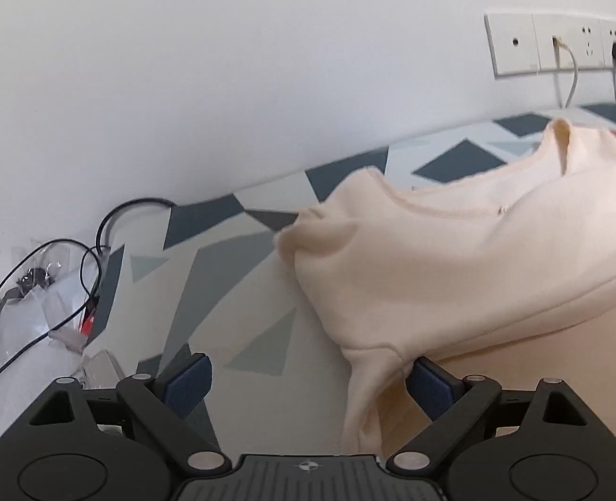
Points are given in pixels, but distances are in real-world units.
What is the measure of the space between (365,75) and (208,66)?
183mm

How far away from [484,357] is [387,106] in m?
0.341

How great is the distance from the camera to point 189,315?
0.912 ft

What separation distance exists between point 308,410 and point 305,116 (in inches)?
13.18

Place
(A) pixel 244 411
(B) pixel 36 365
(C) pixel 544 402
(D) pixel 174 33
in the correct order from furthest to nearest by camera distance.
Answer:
(D) pixel 174 33, (B) pixel 36 365, (A) pixel 244 411, (C) pixel 544 402

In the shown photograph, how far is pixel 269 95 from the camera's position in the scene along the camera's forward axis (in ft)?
1.258

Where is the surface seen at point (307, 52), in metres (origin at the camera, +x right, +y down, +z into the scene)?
(-0.001, -0.228, 0.360)

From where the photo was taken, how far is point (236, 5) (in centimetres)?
31.8

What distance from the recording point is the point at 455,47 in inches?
14.32

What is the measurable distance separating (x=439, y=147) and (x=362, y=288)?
283mm

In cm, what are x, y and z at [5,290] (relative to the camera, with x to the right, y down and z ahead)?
(-50.7, 5.5, 42.3)

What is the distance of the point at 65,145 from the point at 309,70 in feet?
1.080

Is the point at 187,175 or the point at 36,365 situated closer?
the point at 36,365

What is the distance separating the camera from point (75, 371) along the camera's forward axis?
10.29 inches

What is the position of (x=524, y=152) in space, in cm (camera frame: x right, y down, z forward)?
(23.5, -11.2, 32.3)

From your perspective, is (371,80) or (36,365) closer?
(36,365)

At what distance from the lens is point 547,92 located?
15.60 inches

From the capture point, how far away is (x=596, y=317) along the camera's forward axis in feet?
0.485

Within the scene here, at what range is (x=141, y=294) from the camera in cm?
33.1

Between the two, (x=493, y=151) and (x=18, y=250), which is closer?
(x=493, y=151)

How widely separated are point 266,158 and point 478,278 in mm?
325

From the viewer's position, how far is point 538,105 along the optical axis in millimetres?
408

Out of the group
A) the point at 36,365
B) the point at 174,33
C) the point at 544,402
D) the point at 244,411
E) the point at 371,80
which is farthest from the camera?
the point at 371,80
